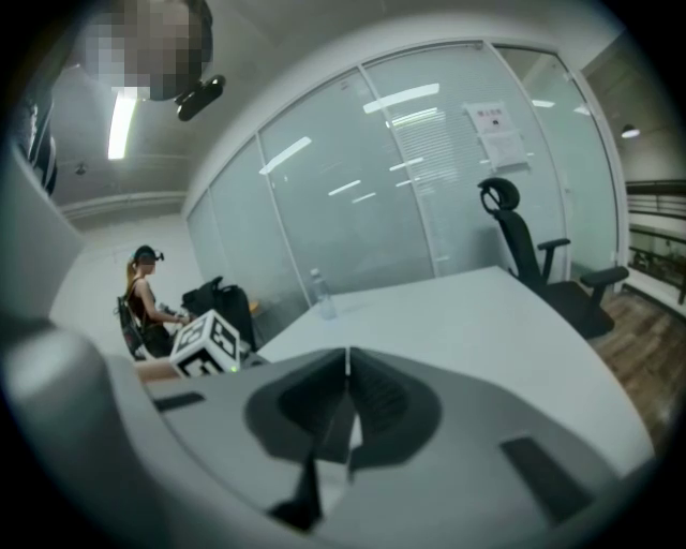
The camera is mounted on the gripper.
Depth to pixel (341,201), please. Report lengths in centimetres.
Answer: ~107.7 centimetres.
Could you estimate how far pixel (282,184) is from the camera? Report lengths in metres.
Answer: ~1.202 metres.
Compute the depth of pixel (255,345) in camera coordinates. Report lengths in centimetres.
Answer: ~69.6 centimetres.
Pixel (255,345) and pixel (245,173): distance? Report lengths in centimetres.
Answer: ~160.1 centimetres.
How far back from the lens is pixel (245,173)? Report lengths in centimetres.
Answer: ~130.8 centimetres.
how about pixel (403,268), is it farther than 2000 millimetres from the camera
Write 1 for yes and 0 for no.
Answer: 0
